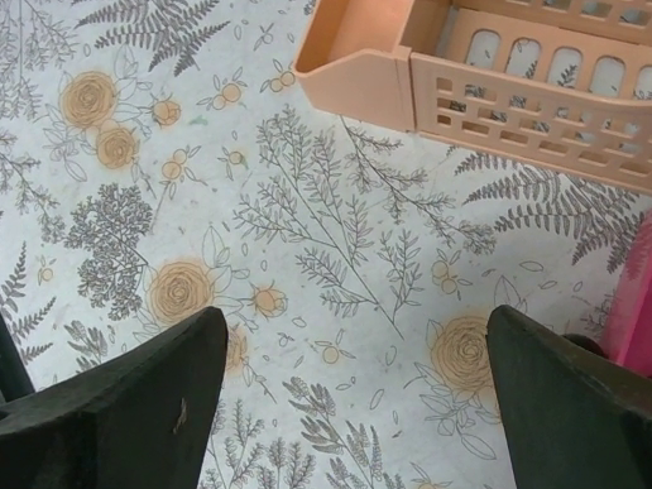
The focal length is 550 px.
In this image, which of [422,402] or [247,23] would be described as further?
[247,23]

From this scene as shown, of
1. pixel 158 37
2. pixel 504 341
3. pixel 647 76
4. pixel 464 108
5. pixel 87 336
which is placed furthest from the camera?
pixel 158 37

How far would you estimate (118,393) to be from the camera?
8.8 cm

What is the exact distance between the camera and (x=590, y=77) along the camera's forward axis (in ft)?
0.981

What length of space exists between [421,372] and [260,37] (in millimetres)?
228

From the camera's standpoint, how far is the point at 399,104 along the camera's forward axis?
0.922ft

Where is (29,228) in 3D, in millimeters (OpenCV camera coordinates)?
(-189, -10, 360)

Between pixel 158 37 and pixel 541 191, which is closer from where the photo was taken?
pixel 541 191

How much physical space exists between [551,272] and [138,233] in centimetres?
24.4

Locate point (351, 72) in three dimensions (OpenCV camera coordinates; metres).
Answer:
(0.013, -0.083, 0.264)

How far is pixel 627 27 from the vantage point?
0.929 ft

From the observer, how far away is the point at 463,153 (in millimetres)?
310

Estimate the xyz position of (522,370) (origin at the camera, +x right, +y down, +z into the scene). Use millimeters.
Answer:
(43, 27, 116)

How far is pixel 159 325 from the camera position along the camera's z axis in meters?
0.330

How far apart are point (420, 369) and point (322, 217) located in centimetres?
10.2

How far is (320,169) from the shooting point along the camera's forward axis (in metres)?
0.326

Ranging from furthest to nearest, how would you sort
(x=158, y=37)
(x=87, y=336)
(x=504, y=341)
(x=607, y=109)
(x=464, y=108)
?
(x=158, y=37) → (x=87, y=336) → (x=464, y=108) → (x=607, y=109) → (x=504, y=341)

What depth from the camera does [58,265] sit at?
0.350 metres

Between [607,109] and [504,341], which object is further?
[607,109]

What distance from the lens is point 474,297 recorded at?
0.967 ft

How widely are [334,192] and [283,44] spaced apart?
10.3 cm

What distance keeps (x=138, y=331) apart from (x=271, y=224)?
0.335 ft

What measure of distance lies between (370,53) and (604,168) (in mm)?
136
